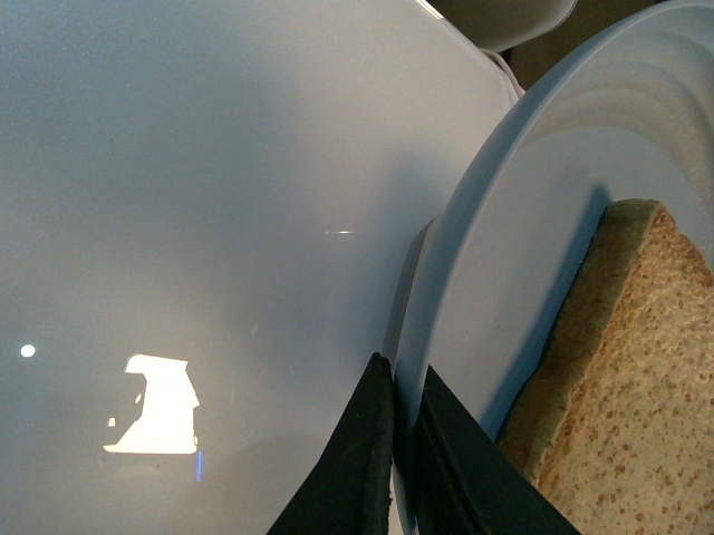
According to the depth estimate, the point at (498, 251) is 11.9 cm from the camera.
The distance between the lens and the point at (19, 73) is 28.9 cm.
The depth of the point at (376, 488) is 6.4 cm.
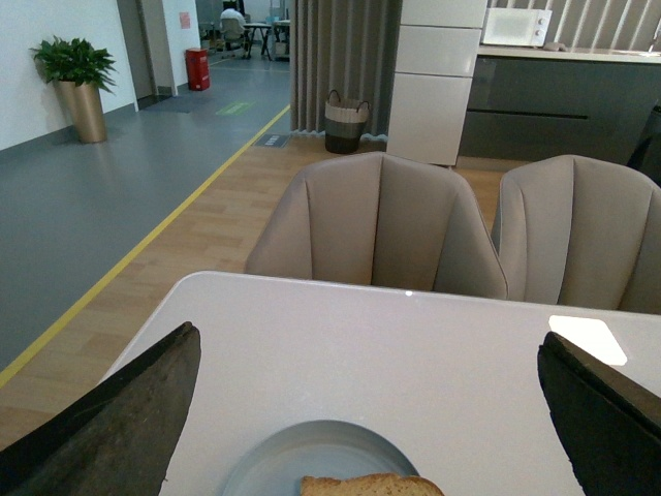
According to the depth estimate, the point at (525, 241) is 79.2 cm from the camera.
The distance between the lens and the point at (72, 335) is 161.3 cm.
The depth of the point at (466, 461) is 43.6 cm.
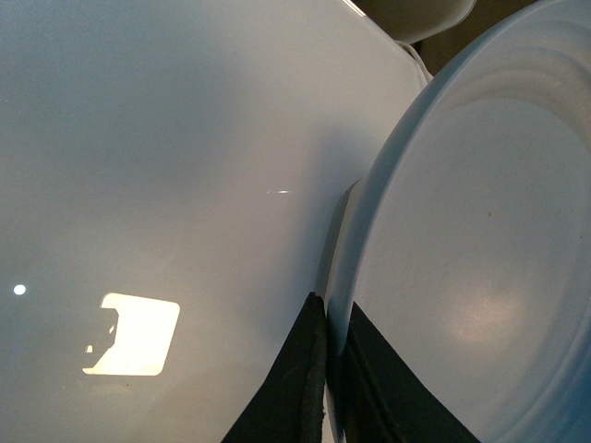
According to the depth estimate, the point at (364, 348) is 7.8 cm from the camera.
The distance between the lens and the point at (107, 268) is 32.8 cm.
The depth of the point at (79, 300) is 31.4 cm.
